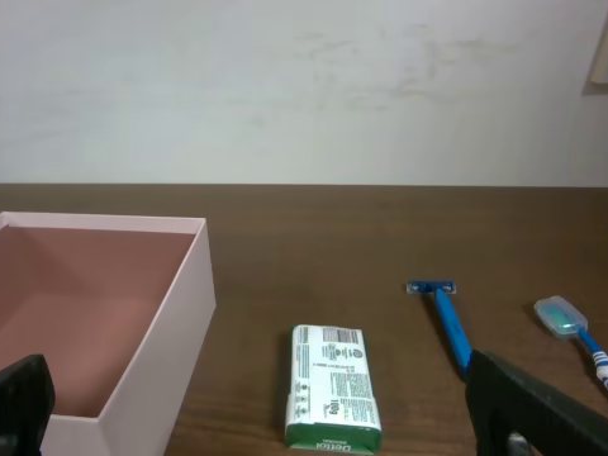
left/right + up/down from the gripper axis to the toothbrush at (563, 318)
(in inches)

Shift 10.0 in right and 5.3 in down.

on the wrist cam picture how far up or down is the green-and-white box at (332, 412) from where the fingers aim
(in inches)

Estimate: 5.3 in down.

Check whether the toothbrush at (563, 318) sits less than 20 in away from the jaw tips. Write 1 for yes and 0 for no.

1

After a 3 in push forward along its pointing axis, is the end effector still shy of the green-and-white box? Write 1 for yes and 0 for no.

1

